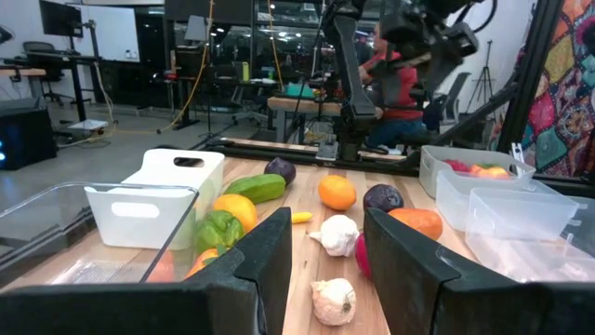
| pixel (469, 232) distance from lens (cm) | 49 |
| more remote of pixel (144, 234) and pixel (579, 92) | pixel (579, 92) |
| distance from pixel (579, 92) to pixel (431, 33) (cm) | 259 |
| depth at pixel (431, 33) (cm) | 49 |
